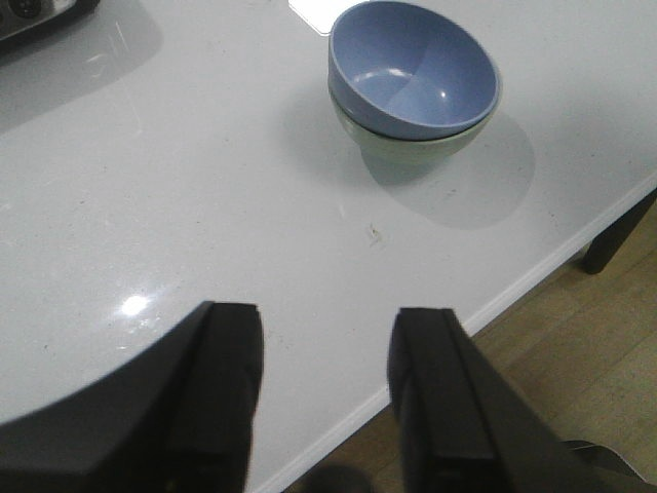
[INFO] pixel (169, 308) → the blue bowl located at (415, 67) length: 29 cm
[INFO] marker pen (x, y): marker pen not visible
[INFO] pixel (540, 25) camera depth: 51 cm
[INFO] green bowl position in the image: (415, 150)
